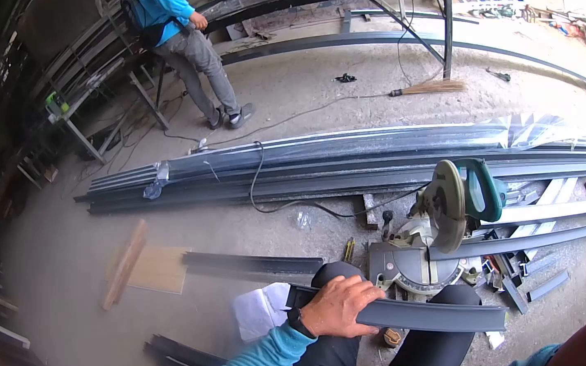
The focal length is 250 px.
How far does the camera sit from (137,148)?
6.473 ft

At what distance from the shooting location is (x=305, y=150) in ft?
4.050

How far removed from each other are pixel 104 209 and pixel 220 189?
39.46 inches

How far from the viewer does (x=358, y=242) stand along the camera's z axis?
1.001 m

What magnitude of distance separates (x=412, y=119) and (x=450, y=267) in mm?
916

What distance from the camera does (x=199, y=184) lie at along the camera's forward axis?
1.305 m

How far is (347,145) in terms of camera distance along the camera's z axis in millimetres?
1167

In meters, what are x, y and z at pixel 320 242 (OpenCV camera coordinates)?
(0.116, 0.249, 1.045)

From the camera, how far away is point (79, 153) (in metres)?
2.344

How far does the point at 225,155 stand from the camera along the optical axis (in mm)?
1314

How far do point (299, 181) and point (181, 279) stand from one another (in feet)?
2.454

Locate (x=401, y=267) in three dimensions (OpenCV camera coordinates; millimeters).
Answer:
(394, 299, 813)

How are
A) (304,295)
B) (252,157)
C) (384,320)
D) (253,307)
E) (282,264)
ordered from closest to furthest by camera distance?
(384,320), (304,295), (253,307), (282,264), (252,157)

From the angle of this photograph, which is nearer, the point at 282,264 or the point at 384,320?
the point at 384,320

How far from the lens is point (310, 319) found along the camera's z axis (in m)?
0.387

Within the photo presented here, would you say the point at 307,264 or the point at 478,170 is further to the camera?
the point at 307,264

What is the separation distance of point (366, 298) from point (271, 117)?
4.831 feet

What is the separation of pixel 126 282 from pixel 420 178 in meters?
1.594

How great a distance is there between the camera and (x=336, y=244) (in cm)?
102.0

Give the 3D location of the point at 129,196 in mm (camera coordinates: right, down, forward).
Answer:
(-1044, 71, 1372)

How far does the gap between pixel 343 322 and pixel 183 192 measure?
46.35 inches

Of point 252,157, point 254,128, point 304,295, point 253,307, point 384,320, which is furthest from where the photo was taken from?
point 254,128

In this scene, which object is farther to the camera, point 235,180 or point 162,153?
point 162,153
